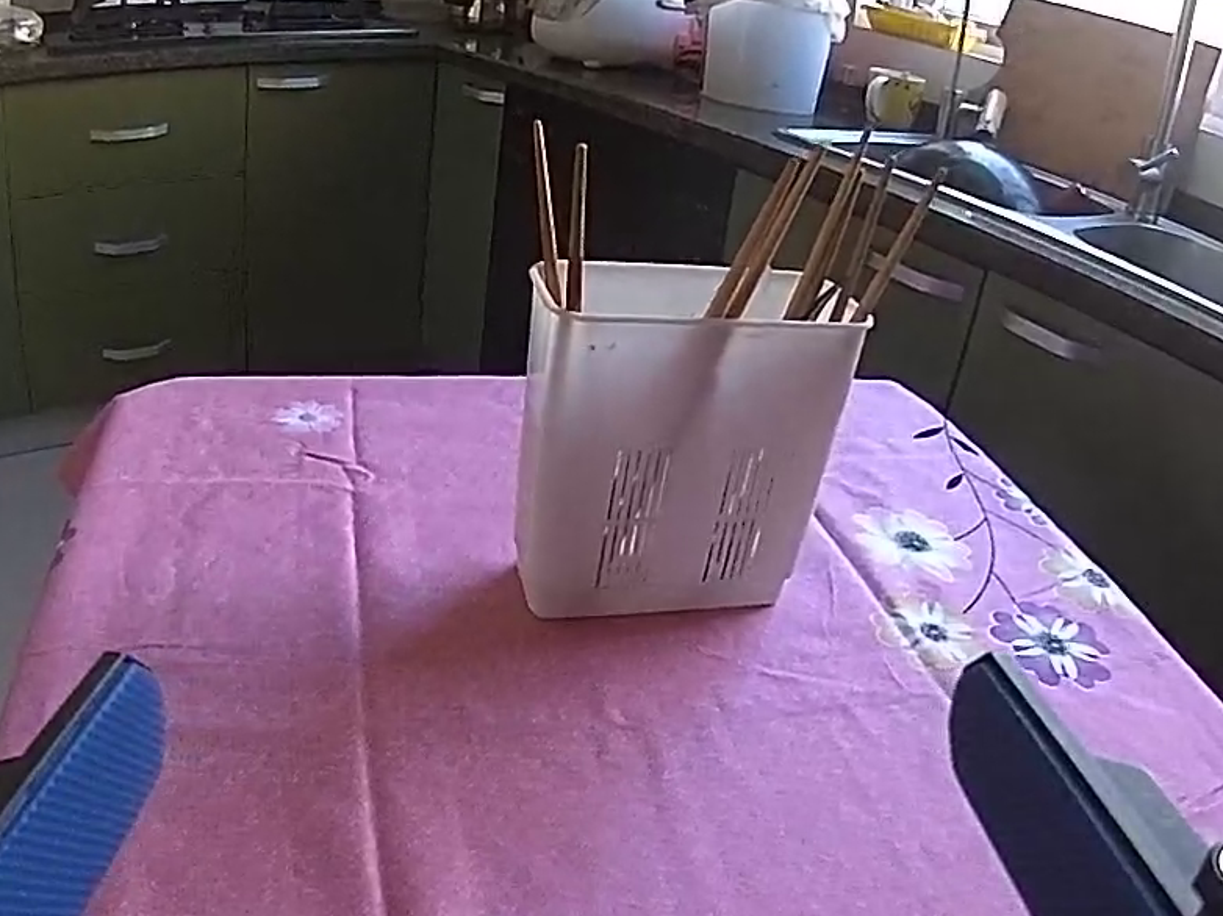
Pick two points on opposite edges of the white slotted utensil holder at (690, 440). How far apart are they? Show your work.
True size ~ 16.5 cm
Edge pixels: (652, 614), (705, 266)
Size in pixels = sqrt((705 - 652)**2 + (614 - 266)**2) = 352 px
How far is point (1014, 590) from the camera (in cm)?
49.5
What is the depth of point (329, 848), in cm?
31.2
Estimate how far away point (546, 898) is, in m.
0.305
